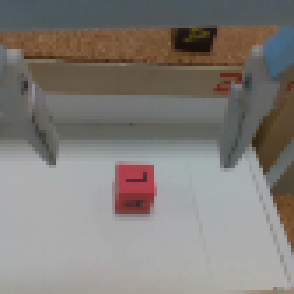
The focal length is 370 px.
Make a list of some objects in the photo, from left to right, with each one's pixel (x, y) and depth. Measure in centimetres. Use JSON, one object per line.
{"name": "red letter cube", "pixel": [134, 183], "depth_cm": 33.6}
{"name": "black cube", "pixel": [190, 40], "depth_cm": 33.6}

